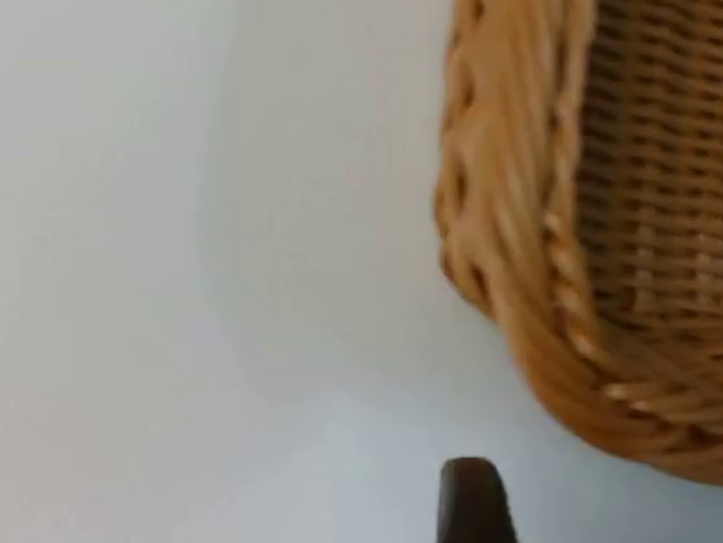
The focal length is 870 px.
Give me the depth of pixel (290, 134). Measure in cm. Maybe 19.1 cm.
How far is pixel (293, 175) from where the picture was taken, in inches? 7.5 in or so.
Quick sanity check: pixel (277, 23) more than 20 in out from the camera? no
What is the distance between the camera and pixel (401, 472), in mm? Estimated at 197 mm.
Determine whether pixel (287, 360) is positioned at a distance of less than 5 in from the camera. no
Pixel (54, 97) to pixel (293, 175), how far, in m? It's about 0.051 m.
